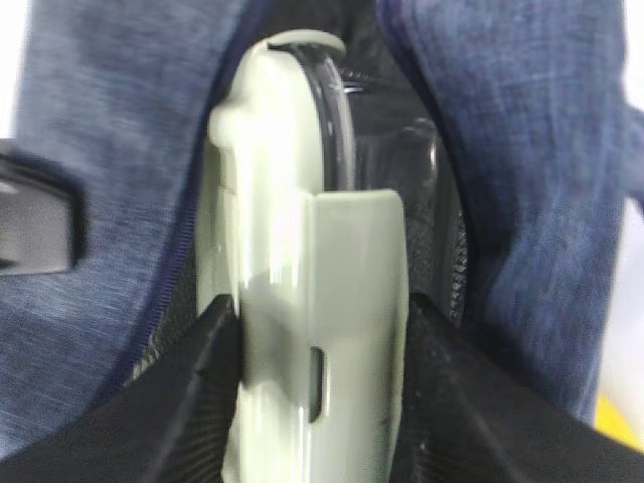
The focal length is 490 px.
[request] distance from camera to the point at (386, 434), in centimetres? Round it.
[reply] 11
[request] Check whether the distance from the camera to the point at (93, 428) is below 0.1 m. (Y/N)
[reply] Y
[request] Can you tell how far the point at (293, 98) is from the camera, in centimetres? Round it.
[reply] 10
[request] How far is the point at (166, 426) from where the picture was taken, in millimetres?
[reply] 68
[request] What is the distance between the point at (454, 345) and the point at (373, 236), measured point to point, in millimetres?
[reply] 25
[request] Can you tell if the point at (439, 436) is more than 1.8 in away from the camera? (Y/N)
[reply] Y
